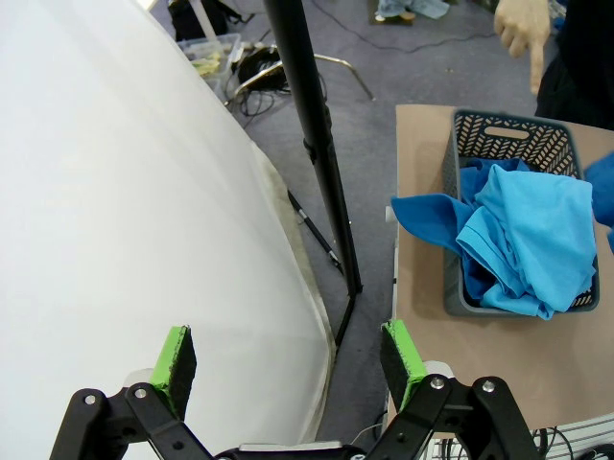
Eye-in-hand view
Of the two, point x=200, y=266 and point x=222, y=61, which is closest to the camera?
The closer one is point x=200, y=266.
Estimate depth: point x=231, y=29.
It's about 2.13 m away.
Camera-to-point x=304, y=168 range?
About 1.64 m from the camera.
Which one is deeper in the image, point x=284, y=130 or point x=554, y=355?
The more distant is point x=284, y=130.
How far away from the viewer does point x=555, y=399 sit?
Point x=555, y=399 sits about 0.42 m away.
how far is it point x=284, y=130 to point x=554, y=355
Straight line: 1.57 m.
